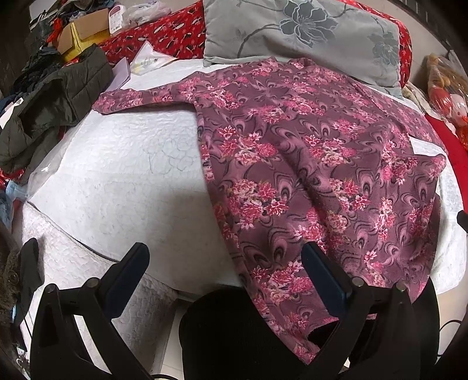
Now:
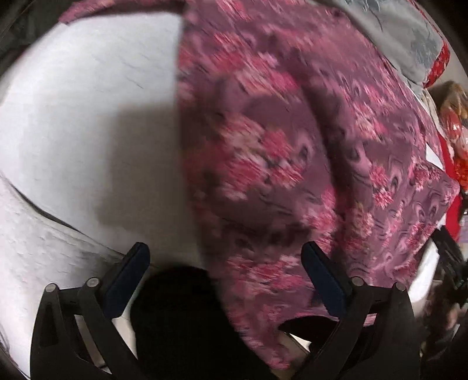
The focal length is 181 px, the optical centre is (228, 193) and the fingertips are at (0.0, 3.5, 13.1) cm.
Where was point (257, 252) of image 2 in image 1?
[270, 261]
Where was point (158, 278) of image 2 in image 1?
[204, 297]
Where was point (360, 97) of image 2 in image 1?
[329, 134]
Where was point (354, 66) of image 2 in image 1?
[323, 110]
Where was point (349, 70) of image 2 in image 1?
[318, 117]
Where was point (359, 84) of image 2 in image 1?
[328, 124]
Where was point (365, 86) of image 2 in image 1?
[334, 123]
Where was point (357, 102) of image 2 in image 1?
[327, 140]
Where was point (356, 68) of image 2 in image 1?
[325, 110]
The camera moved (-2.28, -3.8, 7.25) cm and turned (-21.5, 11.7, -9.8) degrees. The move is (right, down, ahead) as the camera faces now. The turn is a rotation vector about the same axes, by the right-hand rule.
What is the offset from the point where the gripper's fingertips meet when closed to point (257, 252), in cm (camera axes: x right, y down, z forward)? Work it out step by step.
Match in image 1: (270, 261)
Lens distortion: too large to triangulate
Depth ≈ 12.3 cm
Right of the camera ≈ 2.1 cm
Down from the camera ≈ 4.2 cm
From the fingertips = (right, down, depth) - fingertips = (2.1, 4.2, 12.3) - (0.0, 3.5, 13.1) = (2.1, 0.7, -0.8) cm
Between the fingers? maybe
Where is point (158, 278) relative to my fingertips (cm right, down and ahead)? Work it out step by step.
Match in image 1: (204, 297)
Lens distortion: large, but it mostly cancels out here
Without the rotation = (204, 297) rotated by (21.5, -11.7, 9.8) degrees = (159, 215)
Disparity in y = 215 - 278 = -63 px
Pixels from centre = 215 - 193 = 22 px
Depth = (focal length × move down - pixels from centre × move ahead) / disparity = (181 × (-3.8) - 22 × 7.25) / (-63) = (-687.8 - 159.5) / (-63) = -847.3 / (-63) = 13.4 cm
Right of the camera ≈ -6.0 cm
Down from the camera ≈ 7.3 cm
From the fingertips = (right, down, depth) - fingertips = (-6.0, 7.3, 13.4) - (0.0, 3.5, 13.1) = (-6.0, 3.8, 0.3) cm
Between the fingers? no
